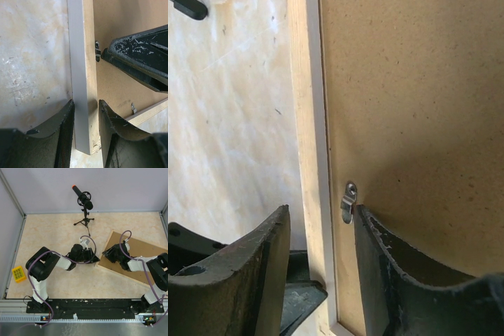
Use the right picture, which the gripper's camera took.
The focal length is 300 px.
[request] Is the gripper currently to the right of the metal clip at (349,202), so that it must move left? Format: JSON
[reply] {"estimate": false}
